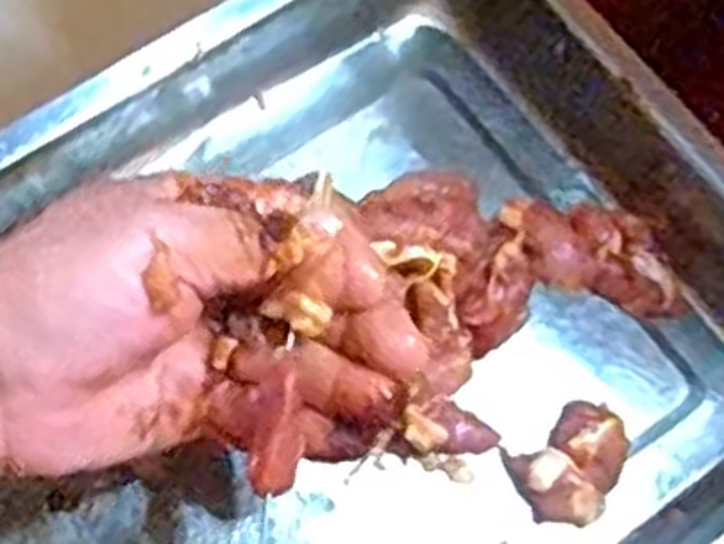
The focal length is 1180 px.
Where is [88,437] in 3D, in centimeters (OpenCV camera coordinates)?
(-7.6, 4.6, 32.1)

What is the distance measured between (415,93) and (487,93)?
30 mm

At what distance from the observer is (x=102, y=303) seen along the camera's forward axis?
0.297 meters

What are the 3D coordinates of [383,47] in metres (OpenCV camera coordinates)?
(0.008, -0.092, 0.496)

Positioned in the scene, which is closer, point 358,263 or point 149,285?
point 149,285

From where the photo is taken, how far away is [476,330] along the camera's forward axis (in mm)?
437

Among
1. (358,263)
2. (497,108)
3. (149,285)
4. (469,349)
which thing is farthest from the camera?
(497,108)

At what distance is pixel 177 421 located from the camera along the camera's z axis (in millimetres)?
347

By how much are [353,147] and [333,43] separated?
1.79 inches

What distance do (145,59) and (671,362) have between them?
0.727ft

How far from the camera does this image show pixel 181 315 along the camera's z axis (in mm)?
310

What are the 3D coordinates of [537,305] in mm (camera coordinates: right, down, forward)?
(64, 13, 454)

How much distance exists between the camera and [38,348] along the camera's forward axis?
0.294 metres

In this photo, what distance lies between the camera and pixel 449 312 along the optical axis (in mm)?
436

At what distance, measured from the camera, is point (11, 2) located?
0.996 m

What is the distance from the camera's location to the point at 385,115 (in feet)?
1.569

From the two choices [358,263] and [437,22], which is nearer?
[358,263]

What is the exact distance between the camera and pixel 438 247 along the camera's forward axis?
442 millimetres

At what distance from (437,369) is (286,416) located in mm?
117

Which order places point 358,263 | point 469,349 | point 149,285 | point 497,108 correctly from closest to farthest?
point 149,285, point 358,263, point 469,349, point 497,108

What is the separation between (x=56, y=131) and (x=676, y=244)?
0.796 ft

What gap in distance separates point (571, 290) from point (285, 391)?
0.547 ft

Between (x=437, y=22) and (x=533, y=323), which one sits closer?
(x=533, y=323)
